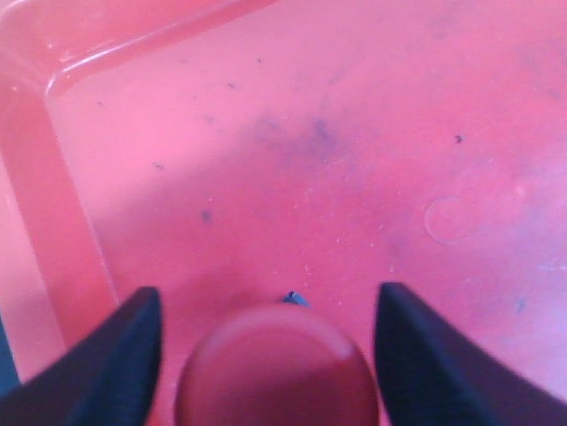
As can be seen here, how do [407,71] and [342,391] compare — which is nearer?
[342,391]

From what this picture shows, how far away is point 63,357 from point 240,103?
0.131 meters

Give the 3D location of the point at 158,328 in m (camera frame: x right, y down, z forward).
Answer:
(-0.027, 0.025, 0.116)

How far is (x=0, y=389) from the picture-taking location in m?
0.183

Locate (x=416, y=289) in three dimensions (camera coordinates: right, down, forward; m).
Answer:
(0.046, 0.026, 0.184)

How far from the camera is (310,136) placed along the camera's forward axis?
0.195 metres

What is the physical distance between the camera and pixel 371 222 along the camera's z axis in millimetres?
188

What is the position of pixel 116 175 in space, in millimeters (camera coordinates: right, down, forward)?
(-62, -14, 194)

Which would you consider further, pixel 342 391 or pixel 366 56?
pixel 366 56

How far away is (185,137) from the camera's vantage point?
19.6 centimetres

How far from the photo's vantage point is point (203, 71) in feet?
0.656

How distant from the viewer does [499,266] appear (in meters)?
0.185

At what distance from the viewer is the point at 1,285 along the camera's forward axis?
158 millimetres

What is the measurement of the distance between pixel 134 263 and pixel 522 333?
0.135 m

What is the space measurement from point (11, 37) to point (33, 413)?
0.491 feet

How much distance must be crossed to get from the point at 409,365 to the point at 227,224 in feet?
0.333

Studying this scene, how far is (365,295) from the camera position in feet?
0.602

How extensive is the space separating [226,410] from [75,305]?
3.24 inches

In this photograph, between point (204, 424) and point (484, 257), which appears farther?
point (484, 257)

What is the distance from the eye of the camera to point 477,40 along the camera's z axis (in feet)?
0.658
